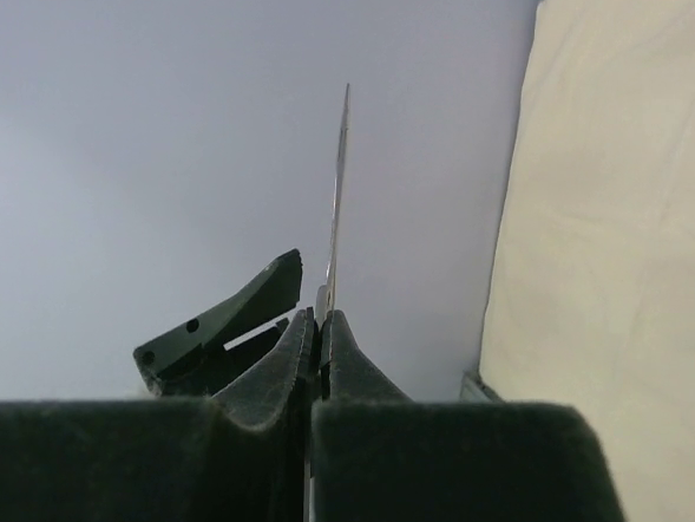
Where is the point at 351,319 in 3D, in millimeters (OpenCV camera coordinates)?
(6, 96, 761)

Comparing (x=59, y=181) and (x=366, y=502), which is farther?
(x=59, y=181)

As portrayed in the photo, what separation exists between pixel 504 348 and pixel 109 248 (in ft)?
2.00

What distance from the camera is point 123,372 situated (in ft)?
2.30

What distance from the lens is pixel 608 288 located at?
52.1 centimetres

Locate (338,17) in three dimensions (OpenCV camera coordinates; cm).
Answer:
(-1.3, -33.3, 62.7)

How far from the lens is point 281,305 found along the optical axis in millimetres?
273

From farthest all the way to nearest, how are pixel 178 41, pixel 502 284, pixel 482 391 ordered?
pixel 482 391, pixel 502 284, pixel 178 41

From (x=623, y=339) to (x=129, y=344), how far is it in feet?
2.16

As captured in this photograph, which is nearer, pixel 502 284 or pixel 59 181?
pixel 59 181

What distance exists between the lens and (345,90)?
65.6 cm

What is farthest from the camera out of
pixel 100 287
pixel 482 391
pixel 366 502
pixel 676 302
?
pixel 482 391

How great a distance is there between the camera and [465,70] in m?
0.69

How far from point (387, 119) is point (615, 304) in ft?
1.27

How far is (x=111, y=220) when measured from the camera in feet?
2.09

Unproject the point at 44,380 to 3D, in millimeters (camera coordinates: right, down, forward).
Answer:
(-453, 179, 680)

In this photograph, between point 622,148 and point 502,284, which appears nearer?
point 622,148

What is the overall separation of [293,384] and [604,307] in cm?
53.6

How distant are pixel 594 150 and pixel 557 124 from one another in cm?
8.0

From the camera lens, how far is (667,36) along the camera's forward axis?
1.484 ft

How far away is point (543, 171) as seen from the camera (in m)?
0.63

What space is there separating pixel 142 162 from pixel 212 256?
6.38 inches

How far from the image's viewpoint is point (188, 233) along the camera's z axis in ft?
2.18
